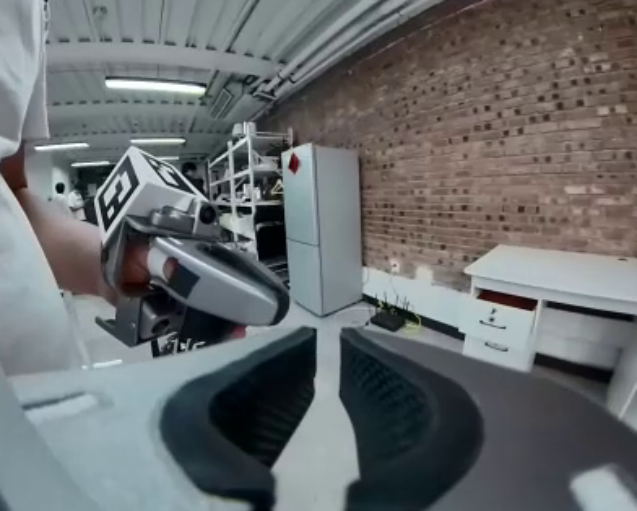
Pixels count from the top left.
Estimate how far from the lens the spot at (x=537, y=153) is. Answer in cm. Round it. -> Roughly 104 centimetres
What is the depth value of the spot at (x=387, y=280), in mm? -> Roughly 2235 millimetres
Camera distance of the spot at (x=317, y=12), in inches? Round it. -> Roughly 66 inches
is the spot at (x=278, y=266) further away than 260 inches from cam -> No
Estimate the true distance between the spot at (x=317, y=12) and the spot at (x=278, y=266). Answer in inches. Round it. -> Roughly 115 inches
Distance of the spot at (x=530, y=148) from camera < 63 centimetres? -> No
